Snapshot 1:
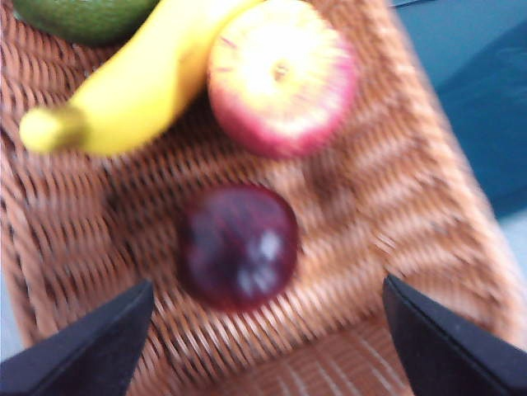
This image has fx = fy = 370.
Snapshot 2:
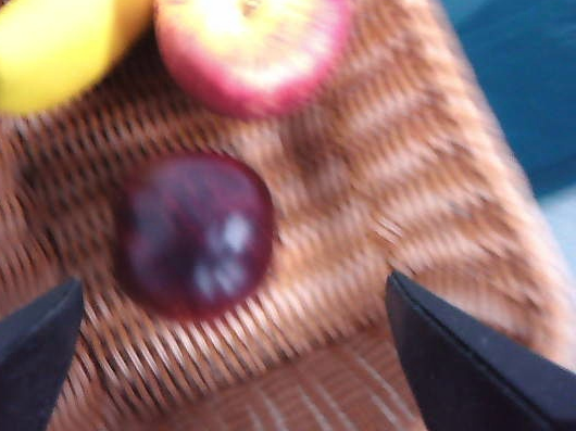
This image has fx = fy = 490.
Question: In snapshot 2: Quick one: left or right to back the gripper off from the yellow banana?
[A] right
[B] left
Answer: [A]

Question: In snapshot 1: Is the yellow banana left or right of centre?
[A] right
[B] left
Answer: [B]

